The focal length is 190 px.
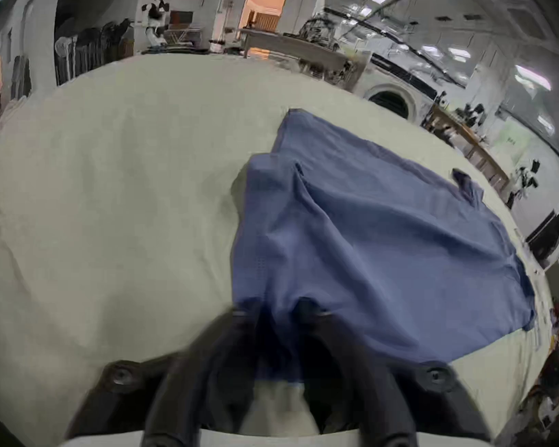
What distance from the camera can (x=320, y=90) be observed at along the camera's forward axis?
0.48m

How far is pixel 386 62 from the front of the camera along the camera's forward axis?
851 mm

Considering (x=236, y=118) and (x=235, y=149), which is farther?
(x=236, y=118)

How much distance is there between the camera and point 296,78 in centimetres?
53.1

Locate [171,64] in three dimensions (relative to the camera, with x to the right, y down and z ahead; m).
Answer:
(-0.290, -0.421, 0.350)

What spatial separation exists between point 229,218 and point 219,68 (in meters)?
0.49

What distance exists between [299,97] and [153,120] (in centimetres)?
30.2

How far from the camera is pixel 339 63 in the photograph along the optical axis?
104.1cm

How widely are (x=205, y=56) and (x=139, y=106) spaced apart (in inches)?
21.33

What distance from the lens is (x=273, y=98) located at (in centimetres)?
30.3

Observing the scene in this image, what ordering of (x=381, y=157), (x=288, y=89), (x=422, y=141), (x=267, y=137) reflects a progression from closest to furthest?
(x=267, y=137) → (x=381, y=157) → (x=288, y=89) → (x=422, y=141)

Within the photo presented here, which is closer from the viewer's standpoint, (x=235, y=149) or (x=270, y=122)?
(x=235, y=149)

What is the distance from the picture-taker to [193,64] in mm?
378

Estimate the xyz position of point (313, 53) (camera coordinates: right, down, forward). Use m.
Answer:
(0.239, -1.170, 0.998)

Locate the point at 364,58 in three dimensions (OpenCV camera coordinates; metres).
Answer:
(0.588, -1.116, 0.921)

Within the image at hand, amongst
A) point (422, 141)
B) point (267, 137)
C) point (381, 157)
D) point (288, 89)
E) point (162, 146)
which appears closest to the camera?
point (162, 146)

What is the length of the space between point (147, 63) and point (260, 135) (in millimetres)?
524

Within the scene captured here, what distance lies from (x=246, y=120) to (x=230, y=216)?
0.15m

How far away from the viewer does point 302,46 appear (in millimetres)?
946

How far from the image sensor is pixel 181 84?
25.9 centimetres

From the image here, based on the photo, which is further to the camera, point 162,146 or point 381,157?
point 381,157

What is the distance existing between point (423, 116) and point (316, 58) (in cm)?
89.9

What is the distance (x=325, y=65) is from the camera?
110.1cm
